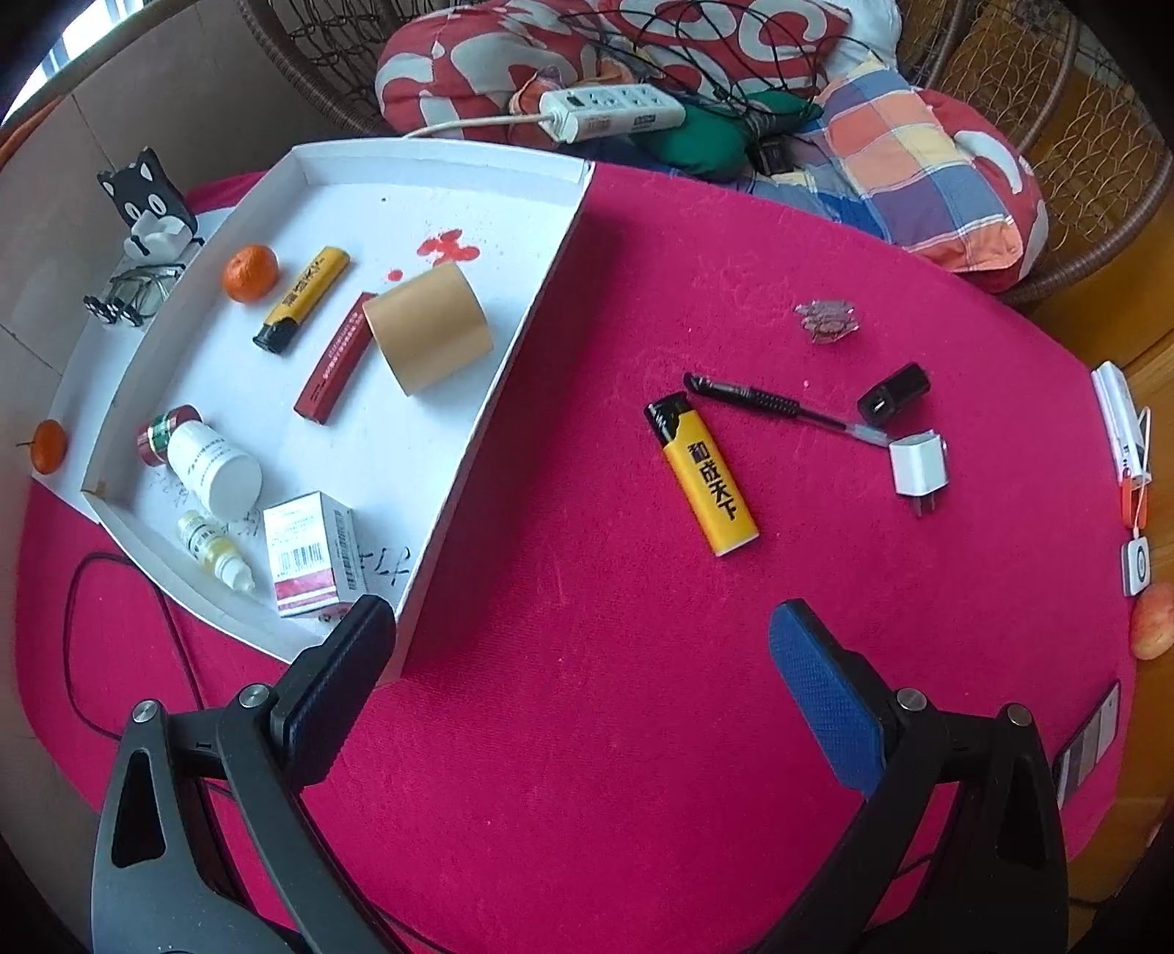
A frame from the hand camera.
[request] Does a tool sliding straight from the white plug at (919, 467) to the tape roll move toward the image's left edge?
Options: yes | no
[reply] yes
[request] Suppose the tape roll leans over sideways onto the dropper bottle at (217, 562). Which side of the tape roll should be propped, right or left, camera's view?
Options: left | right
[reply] left
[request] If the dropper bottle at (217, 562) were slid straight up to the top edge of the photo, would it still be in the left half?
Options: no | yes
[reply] yes
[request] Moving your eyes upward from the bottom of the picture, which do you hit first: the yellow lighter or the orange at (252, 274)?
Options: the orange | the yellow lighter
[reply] the yellow lighter
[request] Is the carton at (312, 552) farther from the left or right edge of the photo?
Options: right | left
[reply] right
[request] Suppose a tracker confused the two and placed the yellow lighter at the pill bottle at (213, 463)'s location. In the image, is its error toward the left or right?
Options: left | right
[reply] left
